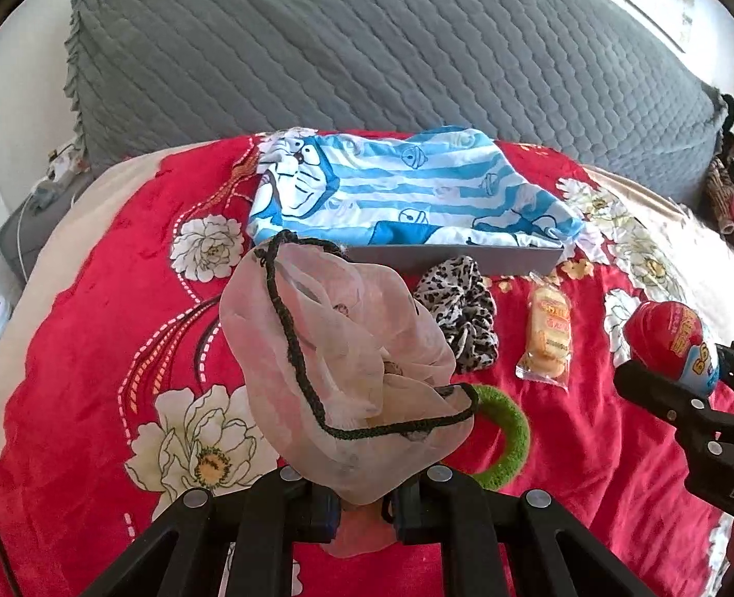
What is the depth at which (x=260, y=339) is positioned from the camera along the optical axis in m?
0.071

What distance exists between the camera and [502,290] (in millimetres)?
284

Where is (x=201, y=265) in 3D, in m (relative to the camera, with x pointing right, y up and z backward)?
(-0.170, 0.037, -0.298)

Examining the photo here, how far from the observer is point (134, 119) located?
0.467 metres

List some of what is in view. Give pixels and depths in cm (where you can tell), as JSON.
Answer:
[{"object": "sheer pink mesh pouch", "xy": [333, 367]}, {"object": "blue-striped cartoon cloth", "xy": [405, 190], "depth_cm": 38.0}, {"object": "wrapped snack pack", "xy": [548, 331], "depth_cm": 22.2}, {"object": "toy egg", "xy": [671, 341]}, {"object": "red floral blanket", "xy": [90, 336]}]

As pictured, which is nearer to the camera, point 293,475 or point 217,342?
point 293,475

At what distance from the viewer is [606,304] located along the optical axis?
0.851ft

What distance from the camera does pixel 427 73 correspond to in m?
0.528

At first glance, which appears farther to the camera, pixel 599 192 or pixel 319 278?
pixel 599 192

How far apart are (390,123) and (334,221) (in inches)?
15.48

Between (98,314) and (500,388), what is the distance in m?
0.359

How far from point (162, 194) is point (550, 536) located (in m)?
0.493

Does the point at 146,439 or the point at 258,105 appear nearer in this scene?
the point at 146,439

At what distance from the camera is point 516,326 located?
254 mm

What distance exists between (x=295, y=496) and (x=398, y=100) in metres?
0.675

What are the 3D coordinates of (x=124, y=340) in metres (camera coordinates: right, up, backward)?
(-0.206, -0.030, -0.212)

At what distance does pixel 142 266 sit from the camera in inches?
10.52

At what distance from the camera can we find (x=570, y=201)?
40.2 centimetres
